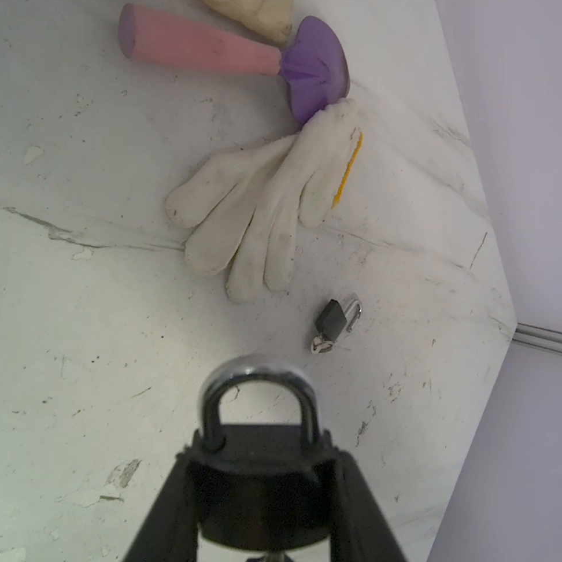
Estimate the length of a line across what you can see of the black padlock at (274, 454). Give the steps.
Real size ≈ 3.2 cm
Edge pixels: (192, 448), (334, 460)
Apparent size = √((334 - 192)² + (460 - 448)²) = 143 px
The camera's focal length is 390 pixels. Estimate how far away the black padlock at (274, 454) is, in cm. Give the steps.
Distance from the camera = focal length × real size / apparent size = 390 × 3.2 / 143 = 8.7 cm
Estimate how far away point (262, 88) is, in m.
0.294
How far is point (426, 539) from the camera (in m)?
0.606
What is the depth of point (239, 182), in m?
0.278
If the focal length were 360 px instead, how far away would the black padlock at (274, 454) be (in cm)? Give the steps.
Distance from the camera = focal length × real size / apparent size = 360 × 3.2 / 143 = 8.1 cm
